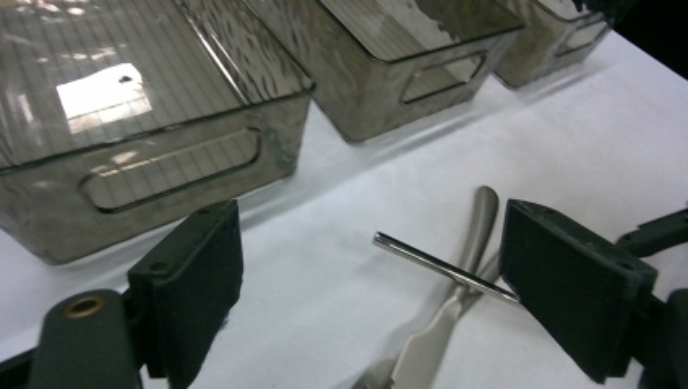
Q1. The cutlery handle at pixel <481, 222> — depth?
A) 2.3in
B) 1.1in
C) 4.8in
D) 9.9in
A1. D

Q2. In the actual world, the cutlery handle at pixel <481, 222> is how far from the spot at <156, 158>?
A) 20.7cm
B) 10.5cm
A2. A

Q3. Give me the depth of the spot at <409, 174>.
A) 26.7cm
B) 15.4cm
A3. A

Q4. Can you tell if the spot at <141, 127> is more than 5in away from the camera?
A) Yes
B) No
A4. A

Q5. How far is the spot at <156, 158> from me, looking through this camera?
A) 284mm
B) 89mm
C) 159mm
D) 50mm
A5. C

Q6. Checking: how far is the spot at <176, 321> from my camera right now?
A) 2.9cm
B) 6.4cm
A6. B

